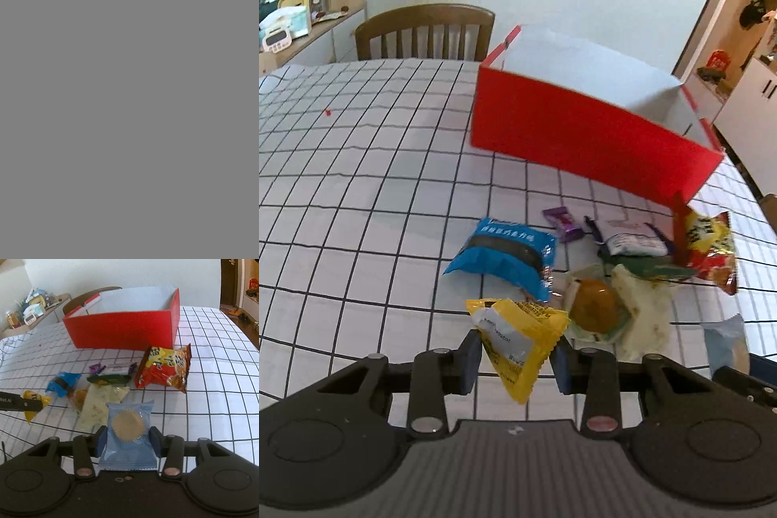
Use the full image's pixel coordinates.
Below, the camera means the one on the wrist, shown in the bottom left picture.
Estimate how far from the lens the pale green packet at [100, 406] is.
a) 0.110 metres
b) 0.213 metres
c) 0.057 metres
Answer:
b
Is the pale blue cake packet at [129, 434] or the red noodle bag at [164, 368] the nearer one?
a) the red noodle bag
b) the pale blue cake packet
Answer:
b
Taking 1 metre as the threshold, is the surface at [31, 349] beyond it from the camera?
a) Yes
b) No
Answer:
b
I'd like the distance from the camera to the surface at [112, 354].
a) 0.122 metres
b) 0.208 metres
c) 0.355 metres
d) 0.071 metres
Answer:
c
is the surface at [208, 446] more distant from the lens than the surface at [111, 369]
a) Yes
b) No
Answer:
b
Camera distance of the surface at [52, 414]?
a) 0.959 metres
b) 0.271 metres
c) 0.510 metres
d) 0.144 metres
Answer:
b
Where along the depth axis is the surface at [199, 345], counting from the camera?
a) 0.460 metres
b) 0.225 metres
c) 0.658 metres
d) 0.322 metres
Answer:
d
Compute the depth of the surface at [187, 336] in camera coordinates.
a) 0.632 metres
b) 0.351 metres
Answer:
b
